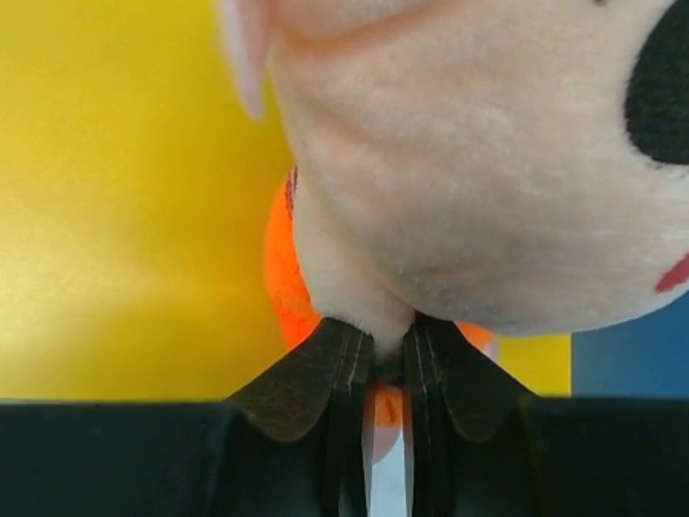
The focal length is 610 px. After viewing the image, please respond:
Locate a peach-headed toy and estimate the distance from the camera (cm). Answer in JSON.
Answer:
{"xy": [516, 83], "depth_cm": 7.2}

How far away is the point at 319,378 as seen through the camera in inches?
3.48

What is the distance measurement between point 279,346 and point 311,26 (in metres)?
0.120

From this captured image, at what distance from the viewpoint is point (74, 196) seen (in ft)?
0.556

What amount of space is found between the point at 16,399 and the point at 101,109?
0.081 m

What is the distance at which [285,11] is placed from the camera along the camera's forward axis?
0.081m

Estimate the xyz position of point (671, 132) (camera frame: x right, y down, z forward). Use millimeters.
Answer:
(42, -16, 74)

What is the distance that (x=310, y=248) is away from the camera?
0.115m

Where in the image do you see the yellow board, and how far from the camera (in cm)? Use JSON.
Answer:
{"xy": [74, 129], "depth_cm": 17.2}

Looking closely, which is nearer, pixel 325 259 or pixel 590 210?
pixel 590 210

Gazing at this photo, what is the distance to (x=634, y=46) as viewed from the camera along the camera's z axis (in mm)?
66

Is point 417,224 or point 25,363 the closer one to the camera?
point 417,224

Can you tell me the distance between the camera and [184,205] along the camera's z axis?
180 mm

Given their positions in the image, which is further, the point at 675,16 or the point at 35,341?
the point at 35,341

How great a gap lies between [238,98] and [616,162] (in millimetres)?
139

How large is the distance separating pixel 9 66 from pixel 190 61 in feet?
0.159

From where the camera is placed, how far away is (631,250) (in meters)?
0.086

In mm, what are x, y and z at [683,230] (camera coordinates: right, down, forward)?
(49, -4, 84)

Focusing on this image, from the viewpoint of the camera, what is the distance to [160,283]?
0.574 feet
